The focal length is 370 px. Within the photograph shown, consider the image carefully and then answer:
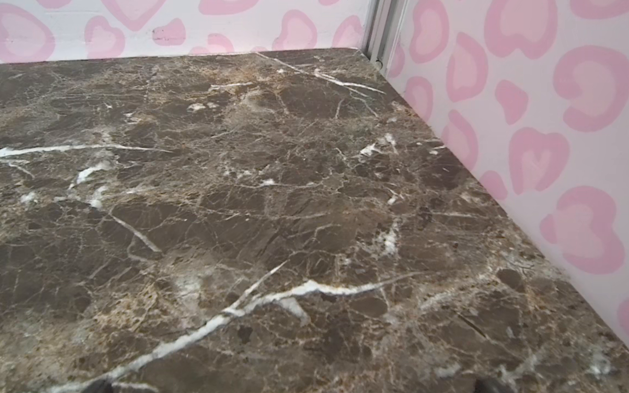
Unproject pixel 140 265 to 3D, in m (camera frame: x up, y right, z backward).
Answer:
(-0.037, -0.102, -0.214)

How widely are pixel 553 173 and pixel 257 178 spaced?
0.242 metres

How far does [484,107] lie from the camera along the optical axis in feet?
1.199

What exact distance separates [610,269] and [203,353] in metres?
0.291

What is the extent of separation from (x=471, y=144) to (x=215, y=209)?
0.270 metres

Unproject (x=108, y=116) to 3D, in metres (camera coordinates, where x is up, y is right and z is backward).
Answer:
(0.064, -0.176, -0.300)

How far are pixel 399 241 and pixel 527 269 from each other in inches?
3.34

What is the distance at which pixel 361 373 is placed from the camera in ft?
0.640

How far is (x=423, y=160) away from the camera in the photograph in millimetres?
321

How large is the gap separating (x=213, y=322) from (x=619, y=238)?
0.938 ft

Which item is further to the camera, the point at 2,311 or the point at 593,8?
the point at 593,8

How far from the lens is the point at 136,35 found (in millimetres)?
389

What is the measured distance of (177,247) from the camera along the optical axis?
0.740 feet

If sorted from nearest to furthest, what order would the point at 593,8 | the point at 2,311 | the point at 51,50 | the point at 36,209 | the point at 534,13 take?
the point at 2,311, the point at 36,209, the point at 593,8, the point at 534,13, the point at 51,50

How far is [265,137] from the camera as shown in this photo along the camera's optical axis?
310 mm

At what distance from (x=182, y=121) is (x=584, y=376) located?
31.4cm

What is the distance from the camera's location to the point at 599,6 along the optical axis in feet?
0.867

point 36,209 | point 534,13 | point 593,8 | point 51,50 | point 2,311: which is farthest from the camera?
point 51,50

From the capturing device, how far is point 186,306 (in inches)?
7.95

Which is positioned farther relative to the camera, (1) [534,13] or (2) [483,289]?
(1) [534,13]

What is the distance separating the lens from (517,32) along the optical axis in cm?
32.2

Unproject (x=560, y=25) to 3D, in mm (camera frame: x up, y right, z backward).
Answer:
(125, 190, -289)

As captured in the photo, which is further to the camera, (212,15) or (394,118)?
(212,15)
